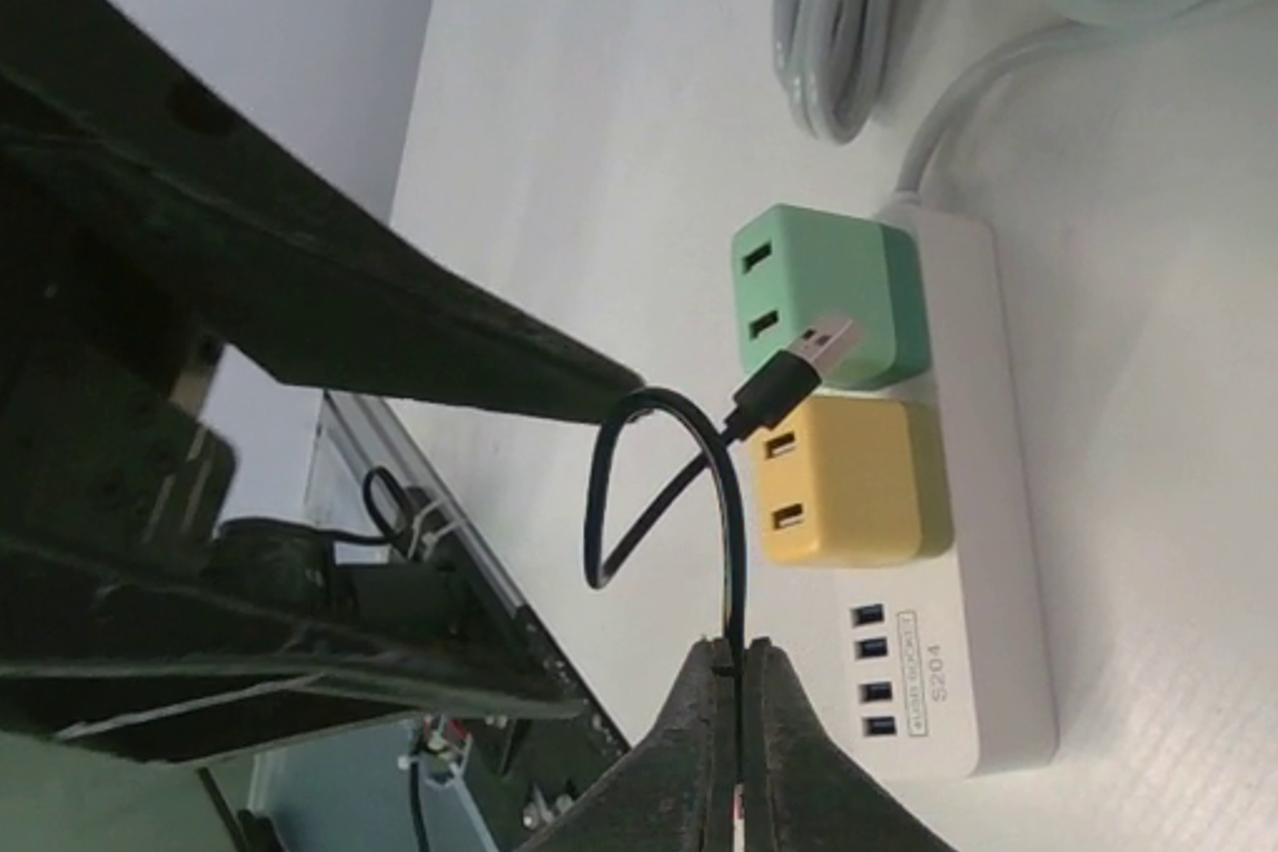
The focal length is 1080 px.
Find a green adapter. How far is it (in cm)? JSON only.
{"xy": [820, 264], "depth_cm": 26.7}
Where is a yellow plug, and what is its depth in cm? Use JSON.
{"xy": [850, 462], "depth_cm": 26.0}
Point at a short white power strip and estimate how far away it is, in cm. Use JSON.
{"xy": [940, 620], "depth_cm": 28.1}
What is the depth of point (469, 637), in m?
0.57
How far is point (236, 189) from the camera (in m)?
0.15
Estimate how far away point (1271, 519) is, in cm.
24.3
